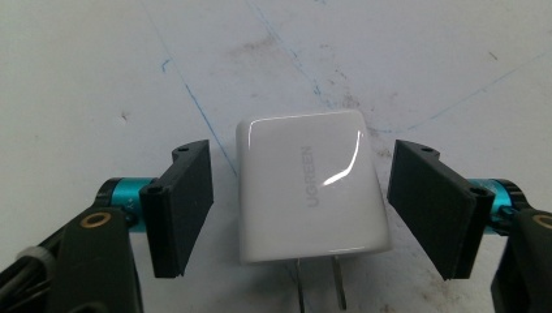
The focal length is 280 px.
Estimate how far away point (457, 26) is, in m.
0.153
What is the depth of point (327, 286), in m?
0.103
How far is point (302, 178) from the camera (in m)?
0.095
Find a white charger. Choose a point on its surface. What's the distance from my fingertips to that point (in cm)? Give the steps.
Where the fingertips would meet: at (300, 175), depth ~ 11.4 cm
White charger: at (313, 210), depth ~ 9.1 cm
Ahead = object depth - fingertip depth = 9.1 - 11.4 = -2.3 cm
Right of the fingertips ~ 0.2 cm
Down from the fingertips ~ 1.0 cm
Distance = sqrt(ahead**2 + right**2 + down**2) = sqrt((-2.3)**2 + 0.2**2 + 1.0**2) = 2.5 cm
